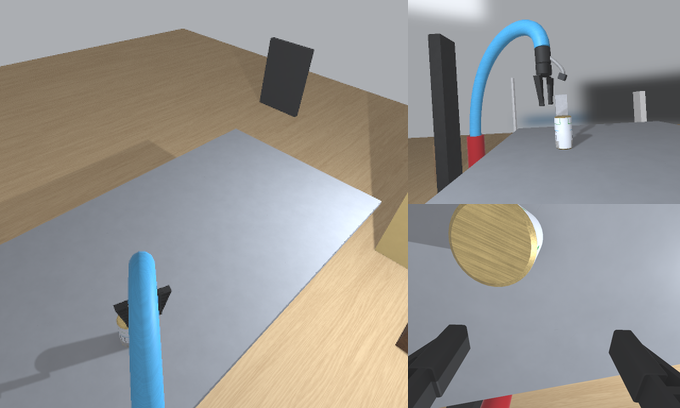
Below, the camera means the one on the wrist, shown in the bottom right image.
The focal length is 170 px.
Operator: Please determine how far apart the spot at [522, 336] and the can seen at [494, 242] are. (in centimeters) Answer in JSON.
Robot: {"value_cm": 20.6}
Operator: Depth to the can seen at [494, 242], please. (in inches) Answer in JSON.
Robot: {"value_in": 4.9}
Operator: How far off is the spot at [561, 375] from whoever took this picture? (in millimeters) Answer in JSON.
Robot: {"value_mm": 340}
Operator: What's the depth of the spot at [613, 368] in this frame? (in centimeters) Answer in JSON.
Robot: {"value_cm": 32.8}
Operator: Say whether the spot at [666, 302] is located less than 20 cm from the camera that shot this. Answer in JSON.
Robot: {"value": false}
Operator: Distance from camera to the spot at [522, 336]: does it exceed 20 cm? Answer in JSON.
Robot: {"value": true}
